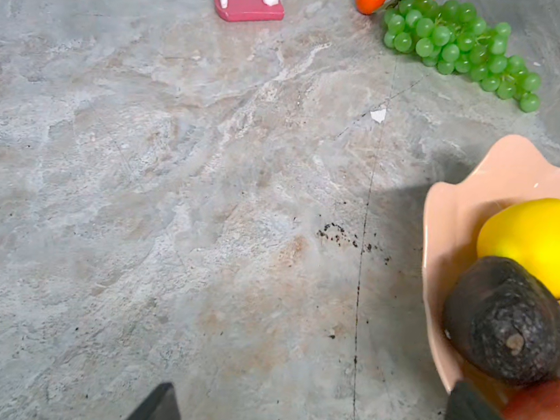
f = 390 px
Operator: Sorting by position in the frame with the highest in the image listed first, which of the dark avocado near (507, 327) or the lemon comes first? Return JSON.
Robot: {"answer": "the lemon"}
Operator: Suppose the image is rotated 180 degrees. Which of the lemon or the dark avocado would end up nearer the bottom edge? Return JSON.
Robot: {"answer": "the lemon"}
